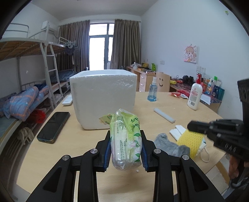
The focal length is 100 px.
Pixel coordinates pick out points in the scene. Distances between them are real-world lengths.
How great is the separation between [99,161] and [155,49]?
9.364 ft

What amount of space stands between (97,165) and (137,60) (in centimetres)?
387.2

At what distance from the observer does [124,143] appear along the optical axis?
8.6 cm

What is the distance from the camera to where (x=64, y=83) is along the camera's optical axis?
2204 millimetres

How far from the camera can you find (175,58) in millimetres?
1522

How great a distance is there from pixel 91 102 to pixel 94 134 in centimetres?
9.8

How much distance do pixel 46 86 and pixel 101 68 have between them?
8.511 ft

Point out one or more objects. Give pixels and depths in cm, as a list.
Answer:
- grey sock (169, 145): 20.7 cm
- foam box (103, 99): 24.3 cm
- green tissue pack (125, 138): 9.1 cm
- yellow sponge (190, 143): 20.3 cm

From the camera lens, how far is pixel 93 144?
0.765ft

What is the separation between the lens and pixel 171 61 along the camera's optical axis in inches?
65.97

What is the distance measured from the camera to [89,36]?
8.955 feet

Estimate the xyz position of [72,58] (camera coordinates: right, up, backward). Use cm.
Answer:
(-177.0, 167.1, -253.7)

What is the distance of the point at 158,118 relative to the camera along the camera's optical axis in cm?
36.0

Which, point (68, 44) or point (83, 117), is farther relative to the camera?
point (68, 44)

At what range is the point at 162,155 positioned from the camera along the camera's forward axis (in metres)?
0.071

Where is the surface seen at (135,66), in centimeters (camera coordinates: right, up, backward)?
(30.0, 123.2, -263.1)

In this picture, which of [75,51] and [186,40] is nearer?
[186,40]

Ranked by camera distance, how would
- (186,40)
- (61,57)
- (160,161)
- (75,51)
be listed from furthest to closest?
(61,57) > (75,51) > (186,40) > (160,161)
